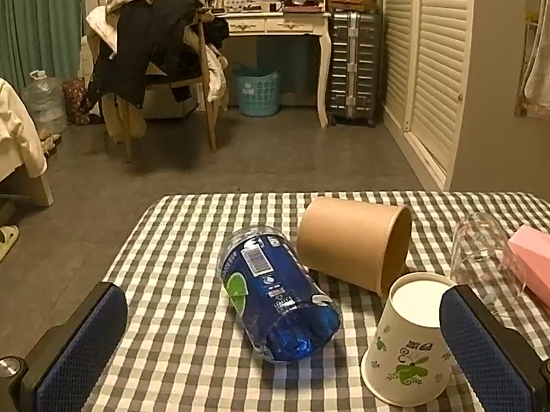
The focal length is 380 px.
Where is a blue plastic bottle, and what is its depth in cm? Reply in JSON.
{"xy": [275, 300], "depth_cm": 25.5}
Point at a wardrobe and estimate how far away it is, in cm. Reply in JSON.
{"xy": [452, 3], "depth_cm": 128.2}
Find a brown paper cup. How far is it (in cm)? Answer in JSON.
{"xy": [353, 244], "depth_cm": 31.4}
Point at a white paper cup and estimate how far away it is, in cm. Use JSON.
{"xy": [412, 343], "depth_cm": 21.1}
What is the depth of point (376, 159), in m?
1.880
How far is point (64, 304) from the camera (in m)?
0.954
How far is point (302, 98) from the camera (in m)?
2.622
